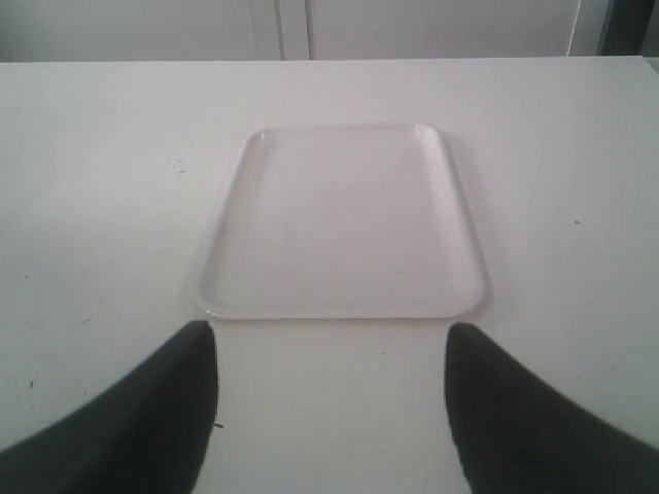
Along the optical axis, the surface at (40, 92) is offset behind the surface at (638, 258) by 33.9 cm.
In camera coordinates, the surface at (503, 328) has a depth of 31.0 cm.
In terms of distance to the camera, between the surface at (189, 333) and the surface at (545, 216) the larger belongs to the surface at (545, 216).
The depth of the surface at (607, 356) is 28.9 cm.
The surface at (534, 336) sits 30.4 cm from the camera.
